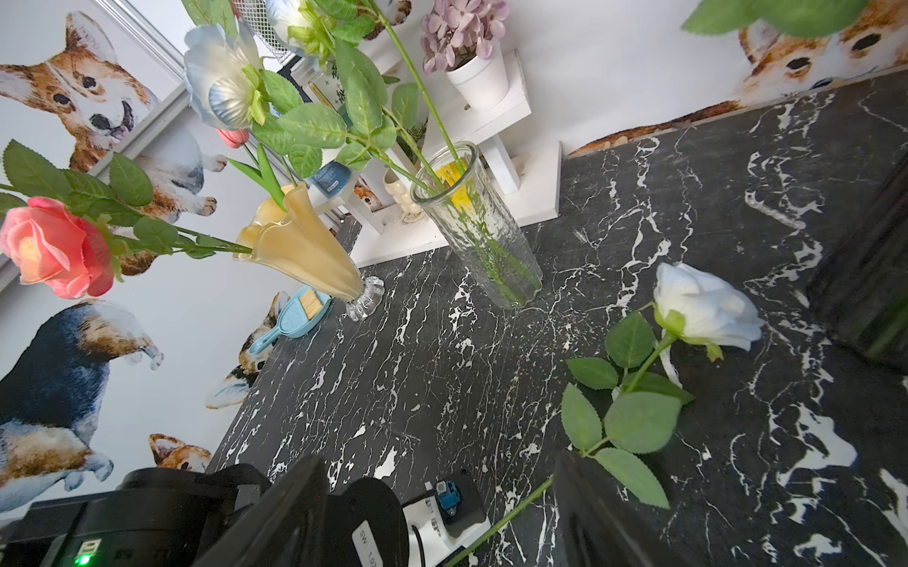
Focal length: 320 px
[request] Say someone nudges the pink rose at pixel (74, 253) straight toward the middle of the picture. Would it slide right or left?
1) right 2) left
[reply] 1
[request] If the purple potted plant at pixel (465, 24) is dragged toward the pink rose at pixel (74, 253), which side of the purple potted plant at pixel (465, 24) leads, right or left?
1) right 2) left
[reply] 2
